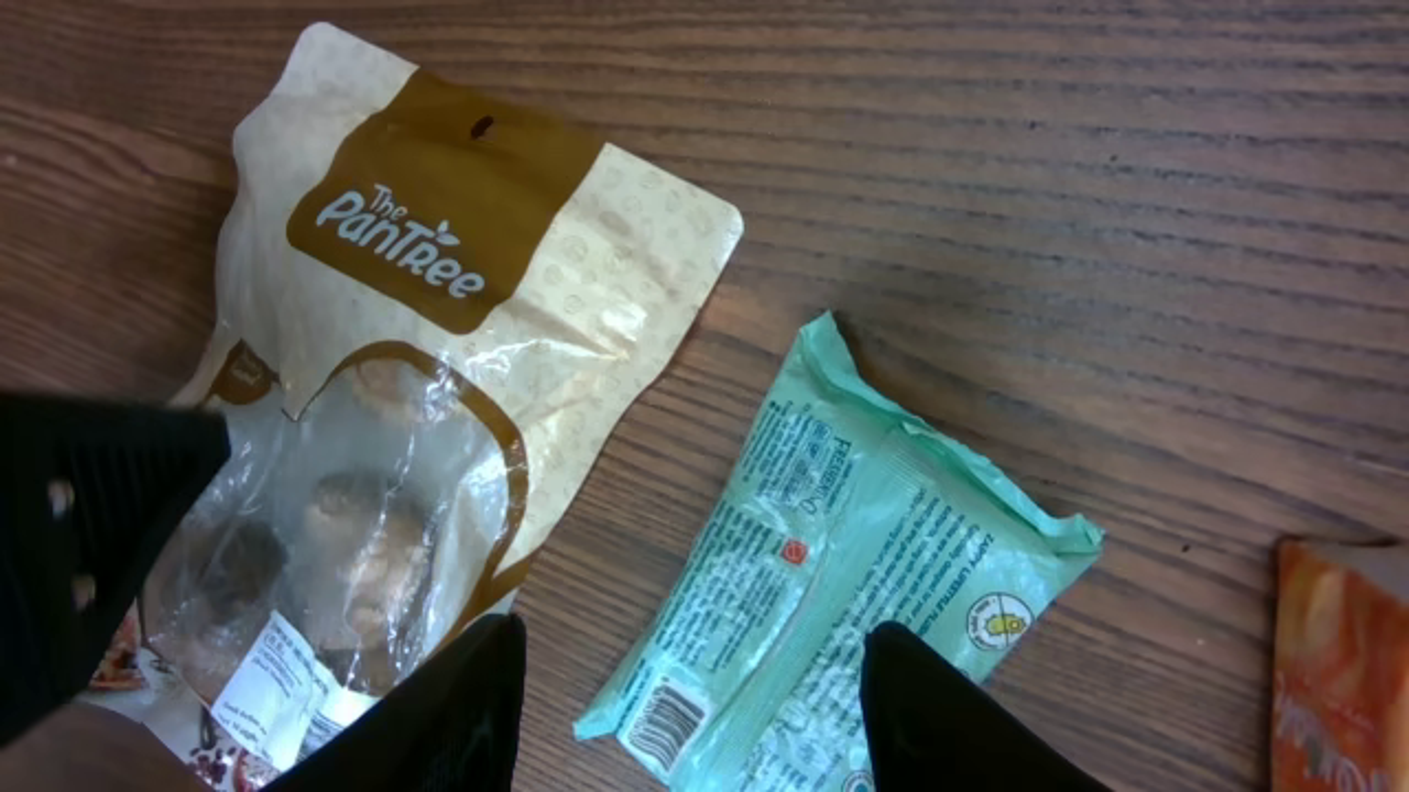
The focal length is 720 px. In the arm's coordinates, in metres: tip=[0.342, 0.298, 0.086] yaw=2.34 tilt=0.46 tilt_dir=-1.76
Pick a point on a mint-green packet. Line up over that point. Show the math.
Mint-green packet: pixel (872, 529)
Spot straight below the gripper: (783, 533)
Offset right in the picture: about 0.020 m
Offset up in the picture: about 0.003 m
Picture right, in the arm's axes = (cos(yaw), sin(yaw)) = (cos(2.34), sin(2.34)) = (-0.696, 0.718)
Picture up, in the arm's axes = (-sin(yaw), cos(yaw)) = (-0.718, -0.696)
Move = offset right * picture right + offset up * picture up = 0.020 * (-0.696, 0.718) + 0.003 * (-0.718, -0.696) = (-0.016, 0.012) m
Goal = tip + move = (0.342, 0.298) + (-0.016, 0.012) = (0.326, 0.310) m
Distance to move = sqrt((-0.016)^2 + 0.012^2) = 0.02000 m
Lined up before the move (within 0.02 m)? 0.02000 >= 0.02, so no
